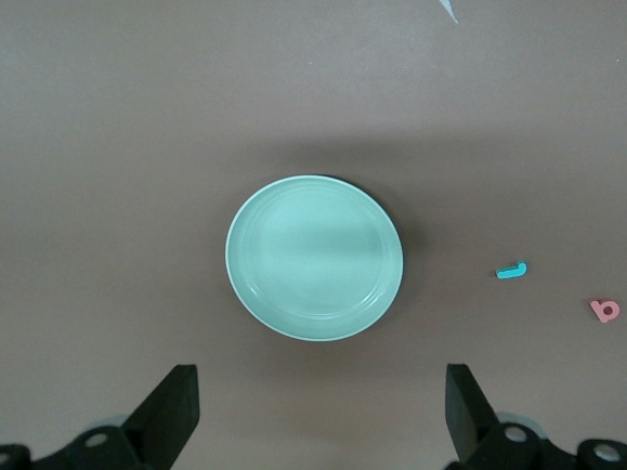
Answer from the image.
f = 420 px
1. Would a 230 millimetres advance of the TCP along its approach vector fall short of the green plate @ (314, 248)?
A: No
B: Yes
B: Yes
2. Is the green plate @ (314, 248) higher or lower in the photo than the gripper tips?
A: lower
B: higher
B: higher
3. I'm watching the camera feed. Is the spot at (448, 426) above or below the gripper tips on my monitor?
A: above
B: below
B: below
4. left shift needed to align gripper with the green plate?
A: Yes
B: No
A: Yes
